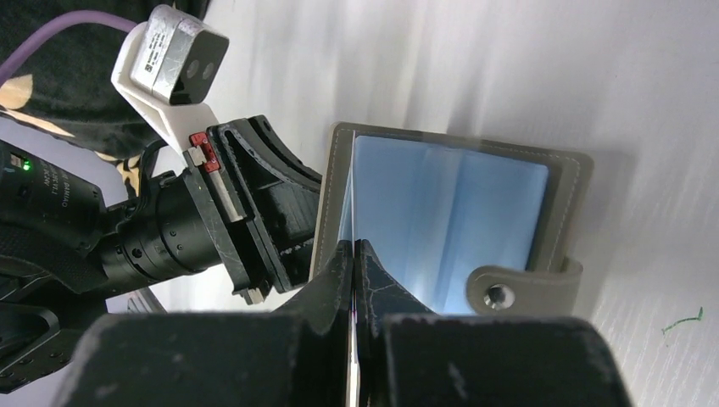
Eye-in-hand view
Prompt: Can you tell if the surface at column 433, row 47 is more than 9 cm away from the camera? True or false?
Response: True

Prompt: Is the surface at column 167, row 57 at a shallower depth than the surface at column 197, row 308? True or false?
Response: True

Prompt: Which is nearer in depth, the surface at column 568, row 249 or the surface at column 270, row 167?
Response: The surface at column 568, row 249

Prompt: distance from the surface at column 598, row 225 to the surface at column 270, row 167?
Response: 15.9 cm

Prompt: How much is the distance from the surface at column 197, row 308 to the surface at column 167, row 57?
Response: 40.3 cm

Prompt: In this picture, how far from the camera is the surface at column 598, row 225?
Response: 16.2 cm

